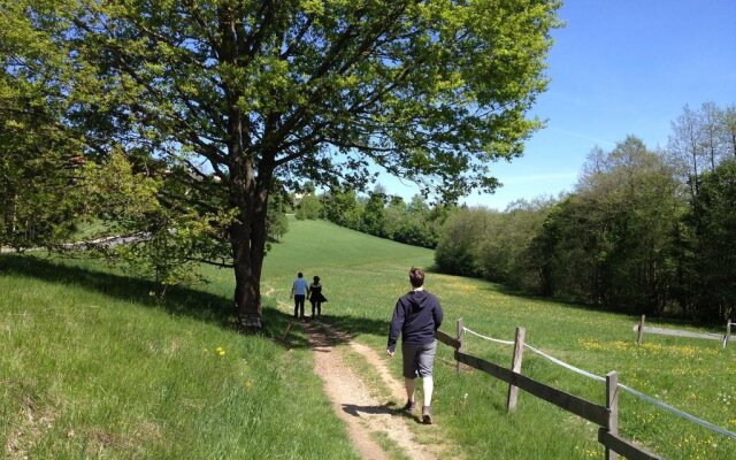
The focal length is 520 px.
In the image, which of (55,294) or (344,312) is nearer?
(55,294)

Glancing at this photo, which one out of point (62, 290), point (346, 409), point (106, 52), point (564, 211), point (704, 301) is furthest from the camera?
point (564, 211)

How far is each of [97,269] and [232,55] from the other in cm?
871

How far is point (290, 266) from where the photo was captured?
73438 mm

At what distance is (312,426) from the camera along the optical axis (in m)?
7.19

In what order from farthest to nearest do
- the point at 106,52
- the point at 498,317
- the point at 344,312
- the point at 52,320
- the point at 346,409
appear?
the point at 498,317 → the point at 344,312 → the point at 106,52 → the point at 346,409 → the point at 52,320

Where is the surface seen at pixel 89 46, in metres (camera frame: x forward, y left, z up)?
(12.48, 6.71, 4.41)

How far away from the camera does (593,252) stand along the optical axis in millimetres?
52375

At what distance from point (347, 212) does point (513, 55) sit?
8.59 meters

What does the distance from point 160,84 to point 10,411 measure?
1053cm

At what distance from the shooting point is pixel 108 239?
13516mm

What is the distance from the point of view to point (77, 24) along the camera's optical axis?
12586 mm

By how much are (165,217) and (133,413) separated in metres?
8.40

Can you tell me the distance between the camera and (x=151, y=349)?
7.56 meters

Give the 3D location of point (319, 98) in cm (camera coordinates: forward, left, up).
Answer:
(1305, 123, 331)

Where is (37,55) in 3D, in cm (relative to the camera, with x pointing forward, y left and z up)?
(1092, 696, 367)

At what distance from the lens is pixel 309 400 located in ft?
28.9

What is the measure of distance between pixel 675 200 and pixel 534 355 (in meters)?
38.1

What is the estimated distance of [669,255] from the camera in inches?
1778

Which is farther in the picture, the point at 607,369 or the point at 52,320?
the point at 607,369

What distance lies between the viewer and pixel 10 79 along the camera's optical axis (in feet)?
36.6

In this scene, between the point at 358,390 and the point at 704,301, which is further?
the point at 704,301

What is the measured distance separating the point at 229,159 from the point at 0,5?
6151 mm
